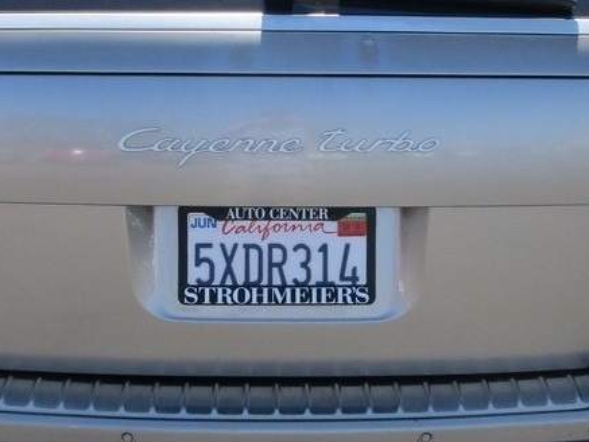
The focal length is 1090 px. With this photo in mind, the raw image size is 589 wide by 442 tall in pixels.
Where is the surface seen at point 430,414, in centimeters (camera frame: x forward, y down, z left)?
(224, 39, -28)

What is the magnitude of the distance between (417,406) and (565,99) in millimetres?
699

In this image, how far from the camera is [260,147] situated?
216 cm

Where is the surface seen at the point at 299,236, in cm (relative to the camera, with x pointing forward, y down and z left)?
(222, 3, -1)

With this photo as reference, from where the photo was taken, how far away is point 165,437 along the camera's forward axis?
86.4 inches

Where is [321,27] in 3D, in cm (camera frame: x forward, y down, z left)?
(224, -40, -6)

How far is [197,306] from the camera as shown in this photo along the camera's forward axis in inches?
88.4

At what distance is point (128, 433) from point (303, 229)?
0.54 meters

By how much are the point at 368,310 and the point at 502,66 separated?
1.88 ft

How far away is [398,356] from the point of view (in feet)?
7.50

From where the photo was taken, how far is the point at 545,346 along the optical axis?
2306mm

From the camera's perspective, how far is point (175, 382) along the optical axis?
2.29 m

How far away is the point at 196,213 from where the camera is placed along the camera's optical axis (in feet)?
7.26

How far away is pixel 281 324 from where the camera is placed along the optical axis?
2.25 meters

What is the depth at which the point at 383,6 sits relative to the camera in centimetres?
230

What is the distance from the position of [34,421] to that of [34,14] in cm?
84
